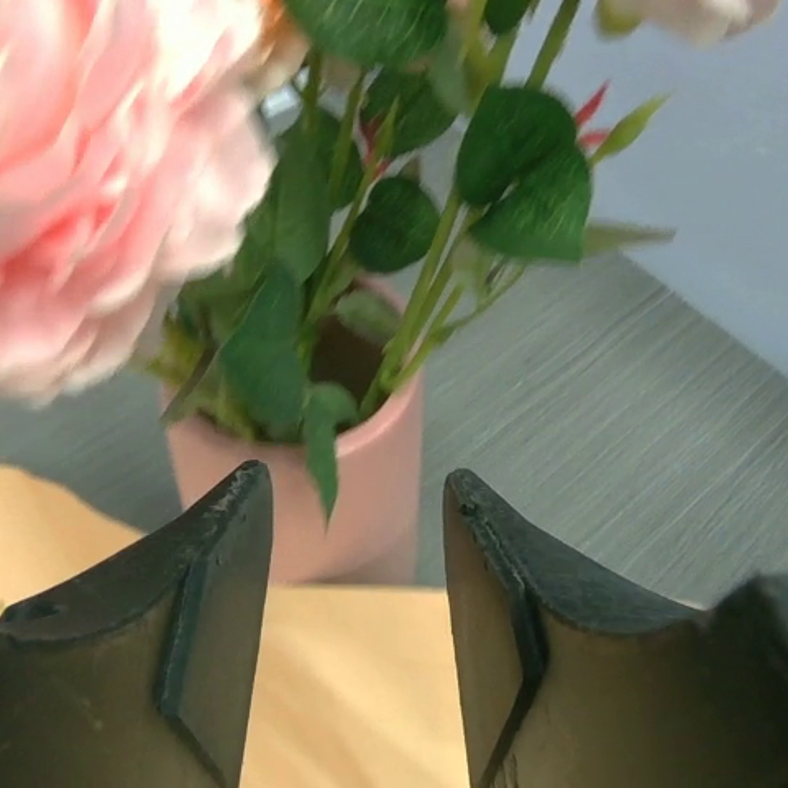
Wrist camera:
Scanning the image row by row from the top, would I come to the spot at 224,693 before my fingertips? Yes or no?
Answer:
No.
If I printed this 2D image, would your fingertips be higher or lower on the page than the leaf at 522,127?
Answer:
In the 2D image, the fingertips appear lower than the leaf at 522,127.
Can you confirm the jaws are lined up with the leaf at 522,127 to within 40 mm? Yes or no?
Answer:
no
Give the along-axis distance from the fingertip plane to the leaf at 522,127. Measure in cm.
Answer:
It's 6.8 cm.
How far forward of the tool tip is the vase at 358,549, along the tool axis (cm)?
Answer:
4.4 cm from the fingertips.
